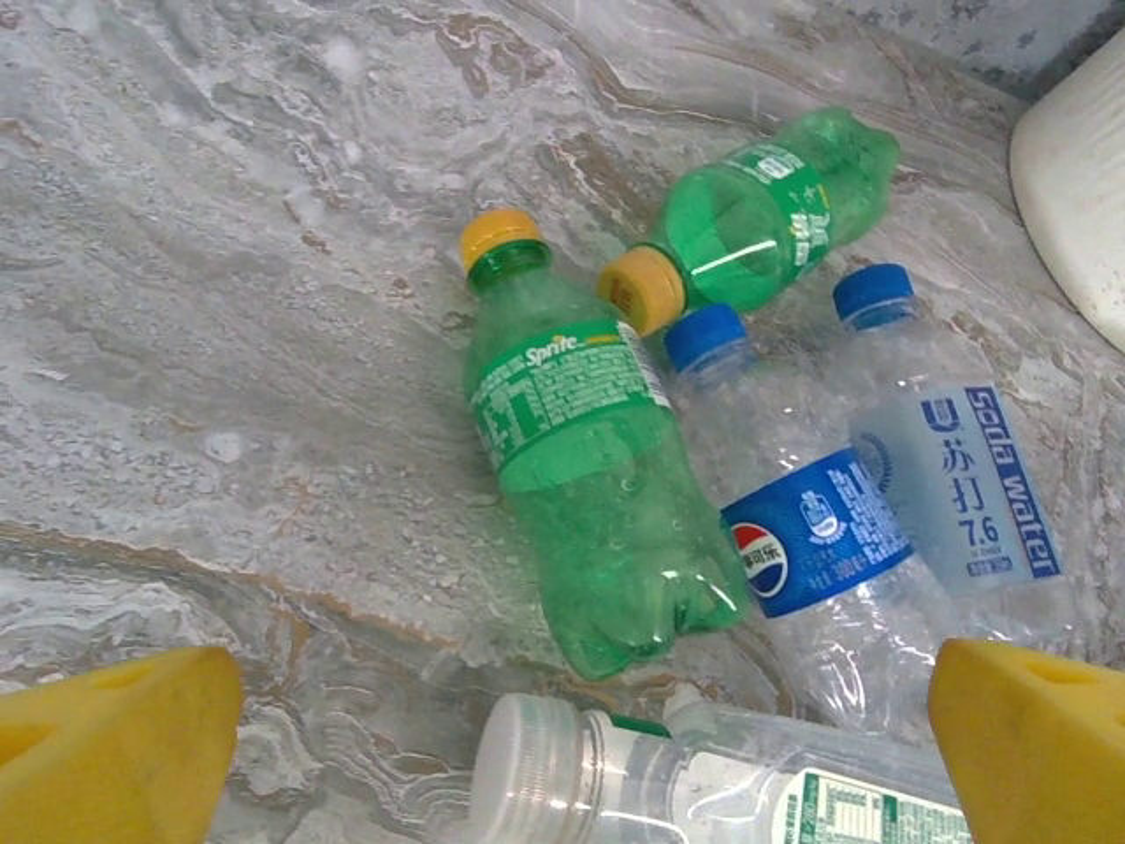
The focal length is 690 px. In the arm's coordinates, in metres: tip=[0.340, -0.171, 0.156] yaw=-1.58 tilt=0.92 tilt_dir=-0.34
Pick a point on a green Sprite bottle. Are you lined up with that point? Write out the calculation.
Green Sprite bottle: at (589, 484)
Spot straight below the gripper: (405, 702)
Gap right in the image ≈ 0.037 m
Gap up in the image ≈ 0.057 m
Image right, in the arm's axes = (cos(yaw), sin(yaw)) = (cos(-1.58), sin(-1.58)) = (-0.009, -1.000)
Image up, in the arm's axes = (-sin(yaw), cos(yaw)) = (1.000, -0.009)
Move = gap right × image right + gap up × image up = 0.037 × (-0.009, -1.000) + 0.057 × (1.000, -0.009) = (0.057, -0.038) m
New position = tip + move = (0.340, -0.171) + (0.057, -0.038) = (0.397, -0.209) m
Distance to move = √(0.057² + (-0.038)²) = 0.069 m
Lined up (within 0.02 m)? 0.069 ≥ 0.02, so no
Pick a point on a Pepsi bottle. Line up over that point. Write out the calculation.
Pepsi bottle: at (807, 547)
Spot straight below the gripper: (405, 702)
Gap right in the image ≈ 0.118 m
Gap up in the image ≈ 0.047 m
Image right, in the arm's axes = (cos(yaw), sin(yaw)) = (cos(-1.58), sin(-1.58)) = (-0.009, -1.000)
Image up, in the arm's axes = (-sin(yaw), cos(yaw)) = (1.000, -0.009)
Move = gap right × image right + gap up × image up = 0.118 × (-0.009, -1.000) + 0.047 × (1.000, -0.009) = (0.046, -0.118) m
New position = tip + move = (0.340, -0.171) + (0.046, -0.118) = (0.386, -0.289) m
Distance to move = √(0.046² + (-0.118)²) = 0.127 m
Lined up already (within 0.02 m)? 0.127 ≥ 0.02, so no
